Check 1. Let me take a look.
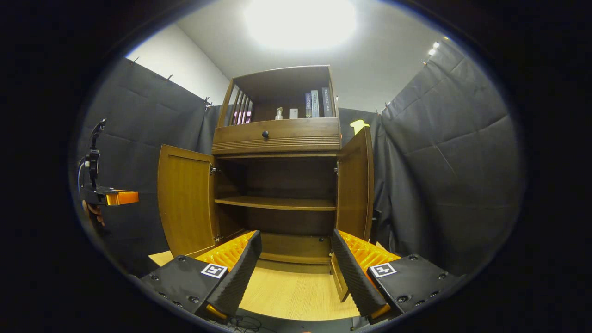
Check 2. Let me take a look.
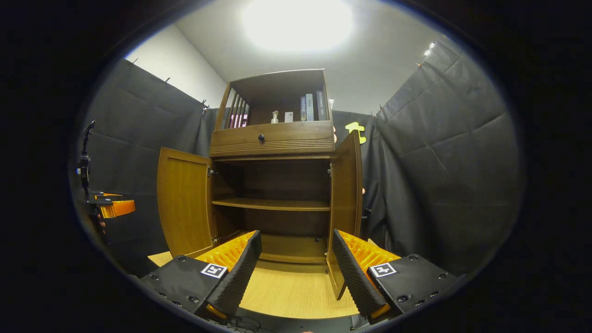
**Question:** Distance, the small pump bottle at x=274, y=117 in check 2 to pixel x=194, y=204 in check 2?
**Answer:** Around 70.3 cm

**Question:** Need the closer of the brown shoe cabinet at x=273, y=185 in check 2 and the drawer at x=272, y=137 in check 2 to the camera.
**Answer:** The drawer

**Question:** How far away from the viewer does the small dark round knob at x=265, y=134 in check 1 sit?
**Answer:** Around 56.4 cm

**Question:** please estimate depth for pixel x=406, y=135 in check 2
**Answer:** Around 82.5 cm

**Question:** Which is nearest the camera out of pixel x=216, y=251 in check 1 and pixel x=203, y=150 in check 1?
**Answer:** Pixel x=216, y=251 in check 1

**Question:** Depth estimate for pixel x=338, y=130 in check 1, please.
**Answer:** Around 53.9 cm

